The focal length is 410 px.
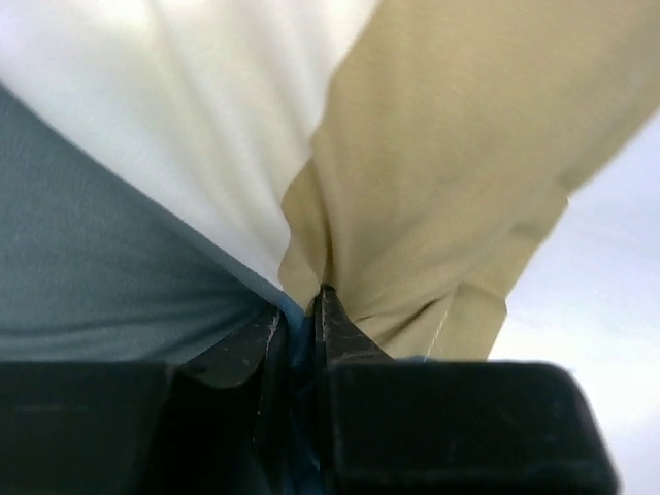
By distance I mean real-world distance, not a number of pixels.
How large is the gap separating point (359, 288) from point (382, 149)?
0.050 metres

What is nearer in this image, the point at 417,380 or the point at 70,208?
the point at 417,380

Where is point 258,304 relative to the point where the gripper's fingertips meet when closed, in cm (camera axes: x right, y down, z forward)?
(-2.0, 0.5, 1.3)

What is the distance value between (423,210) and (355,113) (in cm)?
4.3

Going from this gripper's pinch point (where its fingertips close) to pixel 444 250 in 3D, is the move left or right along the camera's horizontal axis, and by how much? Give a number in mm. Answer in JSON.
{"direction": "right", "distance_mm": 50}

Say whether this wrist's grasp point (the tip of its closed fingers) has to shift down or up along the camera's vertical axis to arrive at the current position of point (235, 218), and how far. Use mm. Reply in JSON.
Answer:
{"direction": "up", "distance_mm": 30}

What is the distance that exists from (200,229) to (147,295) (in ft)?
0.107

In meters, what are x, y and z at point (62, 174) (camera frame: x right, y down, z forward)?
(-0.100, -0.029, 0.154)

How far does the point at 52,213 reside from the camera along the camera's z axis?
0.153m

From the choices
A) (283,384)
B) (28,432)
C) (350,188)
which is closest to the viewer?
(28,432)

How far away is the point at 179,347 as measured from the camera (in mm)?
159

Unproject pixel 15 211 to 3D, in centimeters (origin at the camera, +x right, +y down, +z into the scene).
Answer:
(-11.6, -1.5, 15.2)

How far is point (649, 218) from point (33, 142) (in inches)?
10.61

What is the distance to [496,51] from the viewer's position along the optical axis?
138 millimetres

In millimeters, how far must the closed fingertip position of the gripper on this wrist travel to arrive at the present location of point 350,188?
42

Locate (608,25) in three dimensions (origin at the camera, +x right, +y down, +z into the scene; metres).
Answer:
(0.100, -0.079, 0.140)

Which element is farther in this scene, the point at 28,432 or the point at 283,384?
the point at 283,384

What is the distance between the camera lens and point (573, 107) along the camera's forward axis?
0.144m

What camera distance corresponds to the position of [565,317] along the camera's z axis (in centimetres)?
18.9

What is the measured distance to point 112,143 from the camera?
0.159 metres

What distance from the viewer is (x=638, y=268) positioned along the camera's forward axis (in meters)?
0.190

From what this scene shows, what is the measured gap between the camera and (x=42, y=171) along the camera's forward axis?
0.503ft

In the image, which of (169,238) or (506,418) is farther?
(169,238)

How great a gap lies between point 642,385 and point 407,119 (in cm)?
17.1

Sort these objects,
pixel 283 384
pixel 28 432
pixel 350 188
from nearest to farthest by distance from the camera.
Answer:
pixel 28 432
pixel 283 384
pixel 350 188

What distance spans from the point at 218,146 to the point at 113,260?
60 mm

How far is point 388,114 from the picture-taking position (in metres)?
0.143
